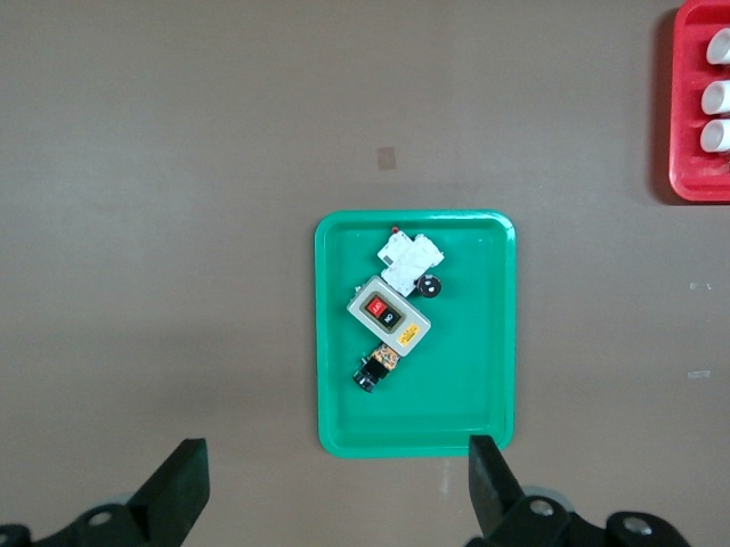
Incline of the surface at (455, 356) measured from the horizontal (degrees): 1°
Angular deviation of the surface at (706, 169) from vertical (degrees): 88°
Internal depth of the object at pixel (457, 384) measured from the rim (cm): 3 centimeters
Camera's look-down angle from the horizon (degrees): 86°
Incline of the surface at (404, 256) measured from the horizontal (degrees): 2°
